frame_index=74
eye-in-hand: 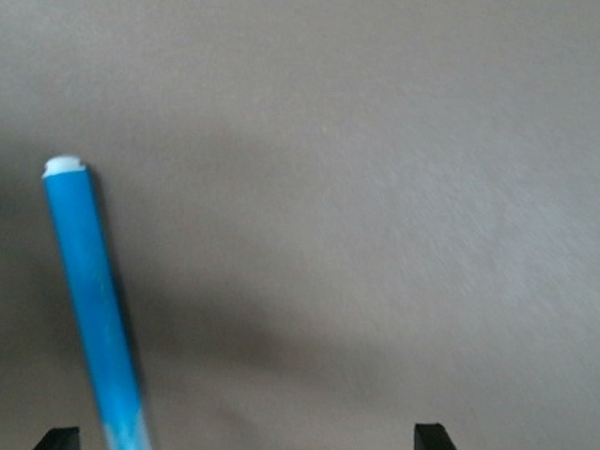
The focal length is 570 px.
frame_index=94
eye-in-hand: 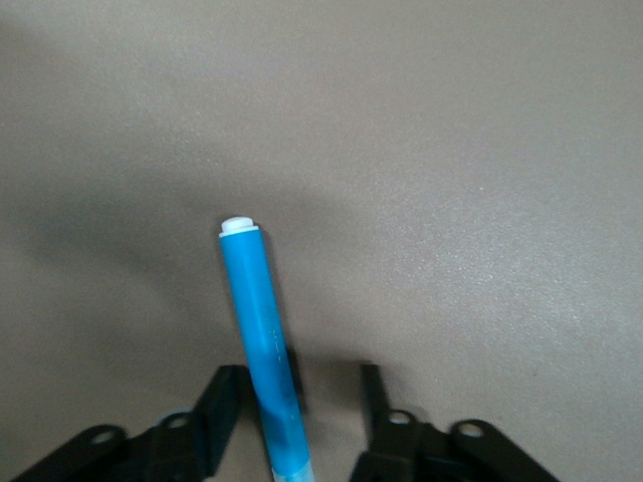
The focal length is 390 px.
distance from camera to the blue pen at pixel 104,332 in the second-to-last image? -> 199 mm
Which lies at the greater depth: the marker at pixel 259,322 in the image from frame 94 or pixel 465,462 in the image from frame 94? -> the marker at pixel 259,322 in the image from frame 94
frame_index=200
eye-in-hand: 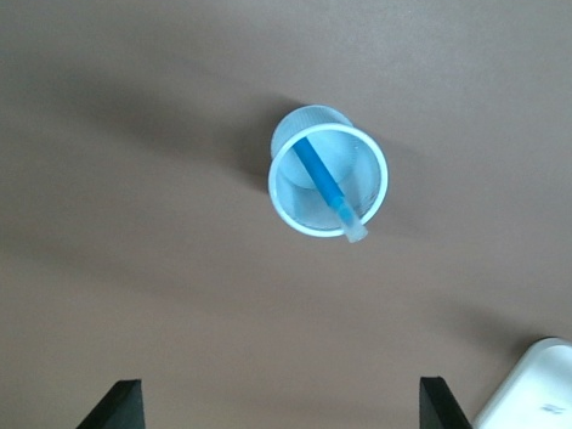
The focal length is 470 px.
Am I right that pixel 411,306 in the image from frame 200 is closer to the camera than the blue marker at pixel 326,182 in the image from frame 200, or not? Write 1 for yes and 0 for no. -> 0
